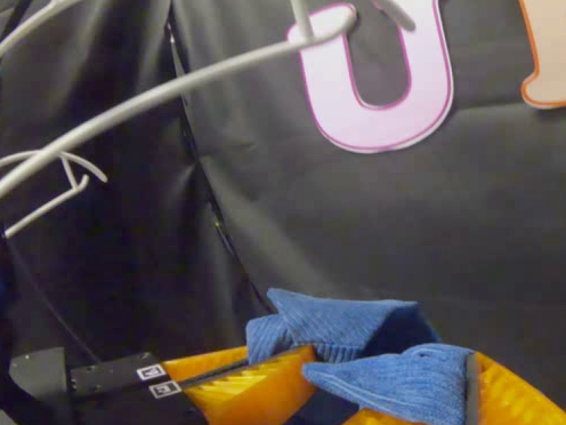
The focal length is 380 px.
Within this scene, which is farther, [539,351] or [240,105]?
[240,105]

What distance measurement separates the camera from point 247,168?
2.470 ft

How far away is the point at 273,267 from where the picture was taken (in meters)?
0.821

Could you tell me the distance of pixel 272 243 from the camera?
2.580 ft

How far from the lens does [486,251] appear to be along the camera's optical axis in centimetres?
47.7

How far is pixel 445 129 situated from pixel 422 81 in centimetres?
8.8

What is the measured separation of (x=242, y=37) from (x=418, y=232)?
565 mm

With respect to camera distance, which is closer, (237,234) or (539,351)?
(539,351)

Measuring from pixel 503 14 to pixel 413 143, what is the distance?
0.250 meters

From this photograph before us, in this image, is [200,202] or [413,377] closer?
[413,377]

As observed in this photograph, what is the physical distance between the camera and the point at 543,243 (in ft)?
1.344

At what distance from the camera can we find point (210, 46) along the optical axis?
0.753m

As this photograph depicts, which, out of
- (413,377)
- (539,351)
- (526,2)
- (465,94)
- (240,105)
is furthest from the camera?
(240,105)

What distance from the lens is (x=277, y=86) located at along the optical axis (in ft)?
2.101

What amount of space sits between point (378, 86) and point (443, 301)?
0.421 meters

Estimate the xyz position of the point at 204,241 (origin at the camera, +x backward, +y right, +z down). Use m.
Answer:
(-0.854, -0.191, 0.074)

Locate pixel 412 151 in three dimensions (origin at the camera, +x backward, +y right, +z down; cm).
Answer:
(-50.7, 18.7, -10.4)

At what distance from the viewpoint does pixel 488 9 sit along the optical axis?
350 mm

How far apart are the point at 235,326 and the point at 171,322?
0.553 feet

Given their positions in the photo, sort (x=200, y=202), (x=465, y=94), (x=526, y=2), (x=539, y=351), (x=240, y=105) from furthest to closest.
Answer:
(x=200, y=202)
(x=240, y=105)
(x=539, y=351)
(x=465, y=94)
(x=526, y=2)

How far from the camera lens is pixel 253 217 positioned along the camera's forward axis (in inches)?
31.15

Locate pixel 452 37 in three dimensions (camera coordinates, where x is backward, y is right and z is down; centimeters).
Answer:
(-40.5, 20.3, -27.6)

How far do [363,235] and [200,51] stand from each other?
1.983 feet
